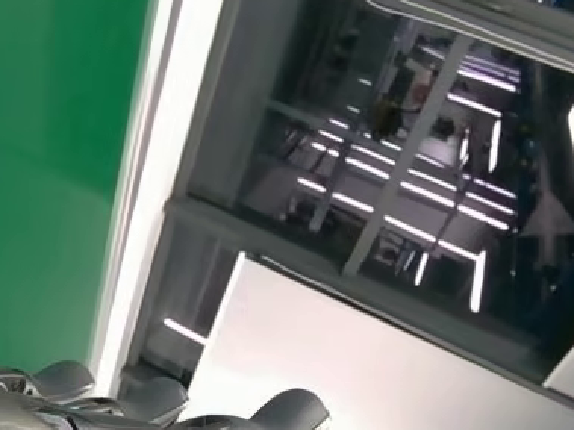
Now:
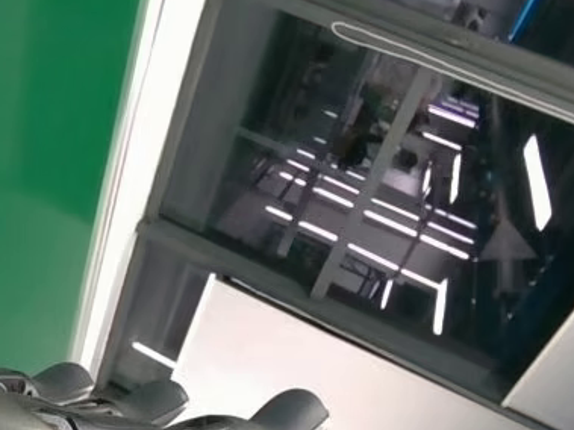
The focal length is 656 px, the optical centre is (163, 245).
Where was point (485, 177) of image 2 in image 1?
[526, 145]
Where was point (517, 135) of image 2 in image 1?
[561, 101]
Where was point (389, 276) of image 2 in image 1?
[425, 248]
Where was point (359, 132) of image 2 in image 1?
[394, 102]
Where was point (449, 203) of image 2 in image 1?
[488, 172]
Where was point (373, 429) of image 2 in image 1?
[407, 407]
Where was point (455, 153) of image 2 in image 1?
[494, 120]
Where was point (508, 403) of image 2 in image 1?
[549, 383]
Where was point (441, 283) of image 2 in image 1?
[479, 255]
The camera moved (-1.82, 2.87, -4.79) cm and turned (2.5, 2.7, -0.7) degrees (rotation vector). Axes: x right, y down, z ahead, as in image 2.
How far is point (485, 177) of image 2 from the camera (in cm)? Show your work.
In image 1: (526, 145)
Lens distortion: small
Without the rotation = (526, 145) rotated by (-2.5, -2.7, 0.7) degrees = (486, 180)
Shift in y = 180 - 177 = 3 px, too small to triangulate
Estimated depth ≈ 278.6 cm
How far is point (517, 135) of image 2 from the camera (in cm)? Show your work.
In image 1: (561, 101)
Lens distortion: small
Without the rotation = (561, 101) rotated by (-2.5, -2.7, 0.7) degrees = (518, 139)
Shift in y = 139 - 135 = 4 px, too small to triangulate
Estimated depth ≈ 268.8 cm
